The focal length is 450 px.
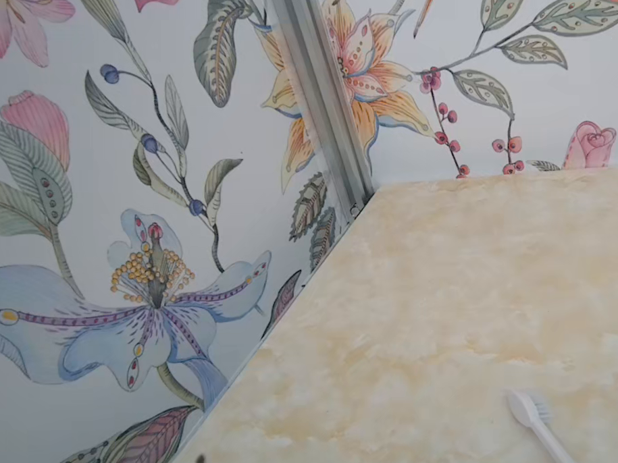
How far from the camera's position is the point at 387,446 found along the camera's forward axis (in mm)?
245

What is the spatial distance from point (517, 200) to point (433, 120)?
0.144 meters

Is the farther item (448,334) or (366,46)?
(366,46)

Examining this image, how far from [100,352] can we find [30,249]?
0.256 feet

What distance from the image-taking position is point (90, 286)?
1.176ft

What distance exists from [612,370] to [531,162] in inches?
11.44

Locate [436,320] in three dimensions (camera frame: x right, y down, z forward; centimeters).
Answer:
(9.1, 5.9, 31.0)

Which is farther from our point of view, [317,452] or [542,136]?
[542,136]

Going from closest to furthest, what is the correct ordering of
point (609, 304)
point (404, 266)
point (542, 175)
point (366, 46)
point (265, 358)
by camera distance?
point (609, 304) < point (265, 358) < point (404, 266) < point (542, 175) < point (366, 46)

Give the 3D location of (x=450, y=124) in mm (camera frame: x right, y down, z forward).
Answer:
(158, -113, 488)

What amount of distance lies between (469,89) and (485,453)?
35.7cm

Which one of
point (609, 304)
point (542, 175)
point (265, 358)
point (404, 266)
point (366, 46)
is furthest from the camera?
point (366, 46)

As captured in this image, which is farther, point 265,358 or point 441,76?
point 441,76

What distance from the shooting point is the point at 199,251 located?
425 millimetres

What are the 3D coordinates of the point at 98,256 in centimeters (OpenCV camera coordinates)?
(-13.7, 1.7, 36.5)

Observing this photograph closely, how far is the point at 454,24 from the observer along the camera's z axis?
437 millimetres

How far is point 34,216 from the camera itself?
33.6 centimetres

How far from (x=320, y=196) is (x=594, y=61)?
32.3 cm

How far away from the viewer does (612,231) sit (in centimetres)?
31.2

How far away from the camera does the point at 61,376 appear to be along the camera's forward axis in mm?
342

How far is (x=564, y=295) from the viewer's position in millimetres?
278

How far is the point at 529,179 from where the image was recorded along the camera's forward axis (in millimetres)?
426

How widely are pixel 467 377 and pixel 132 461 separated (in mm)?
251
